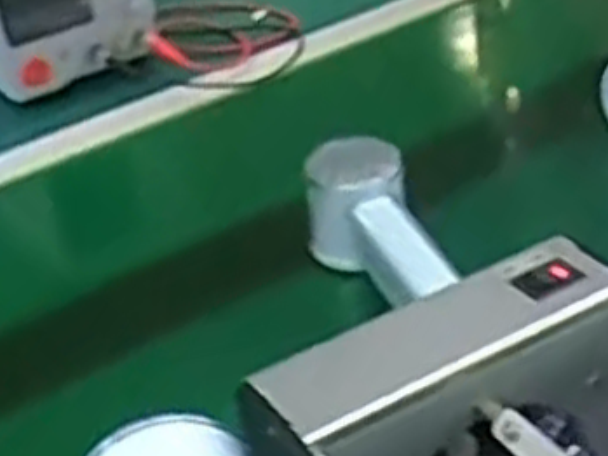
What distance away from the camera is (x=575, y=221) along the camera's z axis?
94.0cm

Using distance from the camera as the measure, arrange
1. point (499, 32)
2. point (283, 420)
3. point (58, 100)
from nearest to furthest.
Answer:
point (283, 420), point (58, 100), point (499, 32)

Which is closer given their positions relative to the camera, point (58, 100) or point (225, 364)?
point (225, 364)

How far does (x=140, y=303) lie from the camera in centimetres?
70.5

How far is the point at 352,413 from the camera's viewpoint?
13.91 inches

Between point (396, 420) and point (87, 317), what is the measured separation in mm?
373

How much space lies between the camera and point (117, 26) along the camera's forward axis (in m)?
0.943

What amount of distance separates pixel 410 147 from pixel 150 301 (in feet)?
1.536

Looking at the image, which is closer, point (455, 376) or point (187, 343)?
point (455, 376)

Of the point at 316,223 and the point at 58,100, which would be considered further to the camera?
the point at 58,100

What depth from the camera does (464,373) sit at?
14.47 inches

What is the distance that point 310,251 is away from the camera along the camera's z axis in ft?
2.277

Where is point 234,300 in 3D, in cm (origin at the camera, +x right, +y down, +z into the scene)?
(-3.9, 4.0, 69.8)

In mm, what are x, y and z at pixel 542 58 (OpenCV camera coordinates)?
(206, -147, 1073)

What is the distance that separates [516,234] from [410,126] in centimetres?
14.8

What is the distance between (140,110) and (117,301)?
0.742 ft

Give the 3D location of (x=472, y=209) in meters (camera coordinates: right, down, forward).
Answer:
(0.149, -0.016, 1.095)

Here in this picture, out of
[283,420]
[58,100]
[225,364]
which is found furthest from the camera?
[58,100]

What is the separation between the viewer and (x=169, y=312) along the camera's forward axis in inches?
27.77

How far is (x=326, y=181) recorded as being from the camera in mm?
670

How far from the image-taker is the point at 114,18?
937 mm

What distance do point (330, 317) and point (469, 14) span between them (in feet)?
1.509

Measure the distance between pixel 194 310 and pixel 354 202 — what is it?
0.115 m
